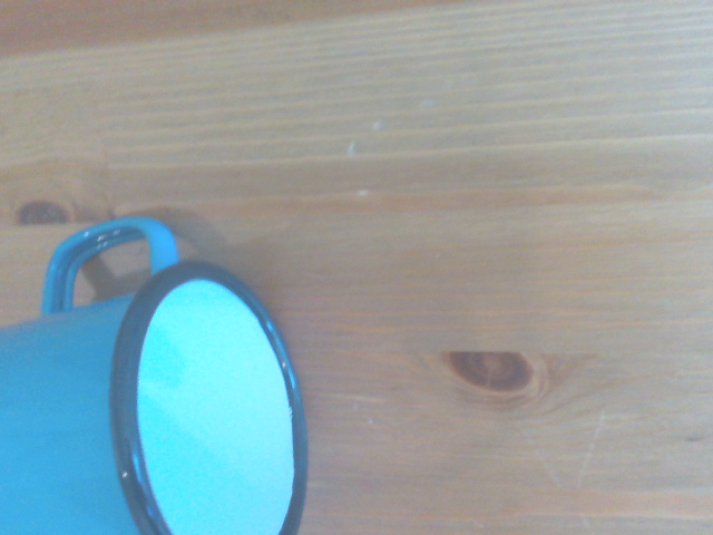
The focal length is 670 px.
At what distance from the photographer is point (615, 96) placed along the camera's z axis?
190 millimetres

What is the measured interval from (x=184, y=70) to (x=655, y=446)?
0.612 ft

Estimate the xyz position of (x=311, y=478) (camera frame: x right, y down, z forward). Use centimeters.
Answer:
(-1.6, 7.4, 23.5)

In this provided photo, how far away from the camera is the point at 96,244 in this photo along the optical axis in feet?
0.737

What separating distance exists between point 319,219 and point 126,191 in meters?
0.065

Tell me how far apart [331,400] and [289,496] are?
35mm

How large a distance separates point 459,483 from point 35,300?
6.30 inches

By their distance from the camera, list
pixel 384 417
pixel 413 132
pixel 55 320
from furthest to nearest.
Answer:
pixel 384 417 → pixel 413 132 → pixel 55 320

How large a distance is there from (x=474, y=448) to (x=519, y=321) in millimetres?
46

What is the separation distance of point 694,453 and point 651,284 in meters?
0.055

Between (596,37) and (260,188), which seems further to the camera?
(260,188)

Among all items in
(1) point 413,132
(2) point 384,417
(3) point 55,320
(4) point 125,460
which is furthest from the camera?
(2) point 384,417

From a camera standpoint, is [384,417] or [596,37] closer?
[596,37]

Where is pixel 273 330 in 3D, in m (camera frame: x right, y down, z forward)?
(-0.027, 0.021, 0.218)

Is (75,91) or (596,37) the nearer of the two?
(596,37)

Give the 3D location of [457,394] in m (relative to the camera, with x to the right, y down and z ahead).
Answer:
(0.032, 0.041, 0.218)

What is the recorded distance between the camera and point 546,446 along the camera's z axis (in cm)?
21.6

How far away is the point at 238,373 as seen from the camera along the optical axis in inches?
8.19

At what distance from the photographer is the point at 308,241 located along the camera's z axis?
0.216 metres

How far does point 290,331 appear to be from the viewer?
22.4 cm

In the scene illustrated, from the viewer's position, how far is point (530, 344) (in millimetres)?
210

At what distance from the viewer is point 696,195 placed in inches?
7.58

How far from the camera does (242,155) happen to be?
21.3 cm
